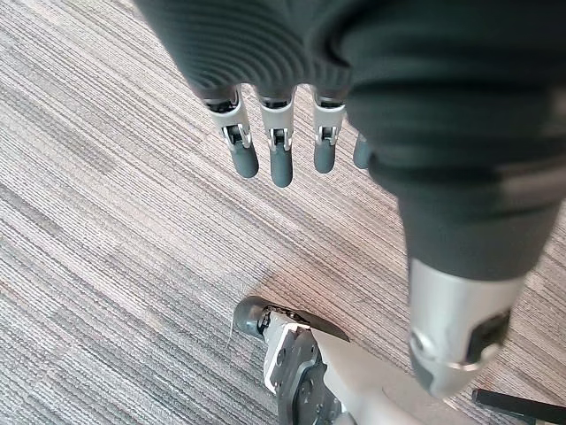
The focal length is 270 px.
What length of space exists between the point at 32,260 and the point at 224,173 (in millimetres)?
348

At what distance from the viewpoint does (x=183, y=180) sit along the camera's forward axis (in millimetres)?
510

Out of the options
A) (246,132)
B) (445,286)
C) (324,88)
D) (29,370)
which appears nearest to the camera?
(445,286)

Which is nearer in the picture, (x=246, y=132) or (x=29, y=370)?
(x=246, y=132)

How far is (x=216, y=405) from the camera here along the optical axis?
0.430 m

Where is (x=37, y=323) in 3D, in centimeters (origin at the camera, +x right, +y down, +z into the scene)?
(-40.0, 16.3, 41.6)

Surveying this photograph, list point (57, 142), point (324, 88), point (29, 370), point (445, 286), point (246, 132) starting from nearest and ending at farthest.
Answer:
point (445, 286), point (324, 88), point (246, 132), point (29, 370), point (57, 142)

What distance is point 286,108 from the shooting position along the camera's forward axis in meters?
0.131

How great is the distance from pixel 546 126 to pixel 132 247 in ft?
1.764

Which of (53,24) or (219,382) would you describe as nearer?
(219,382)

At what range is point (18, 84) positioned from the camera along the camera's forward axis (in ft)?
1.633

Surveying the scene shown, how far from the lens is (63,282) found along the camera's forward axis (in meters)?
0.437

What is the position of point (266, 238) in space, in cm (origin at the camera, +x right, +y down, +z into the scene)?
(-4.6, 3.5, 50.4)

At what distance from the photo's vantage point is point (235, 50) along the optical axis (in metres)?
0.068

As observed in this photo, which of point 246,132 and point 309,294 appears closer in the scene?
point 246,132

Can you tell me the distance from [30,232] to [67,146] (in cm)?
16.4

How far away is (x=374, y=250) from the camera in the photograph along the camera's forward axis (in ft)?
1.721

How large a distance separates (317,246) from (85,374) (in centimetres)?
42.7

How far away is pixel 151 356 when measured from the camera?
1.422ft

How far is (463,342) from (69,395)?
0.557 meters

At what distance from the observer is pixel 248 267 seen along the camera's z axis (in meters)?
0.488

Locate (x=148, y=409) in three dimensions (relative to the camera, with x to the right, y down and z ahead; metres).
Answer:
(-0.223, 0.294, 0.413)

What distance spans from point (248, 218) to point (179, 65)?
0.437 metres
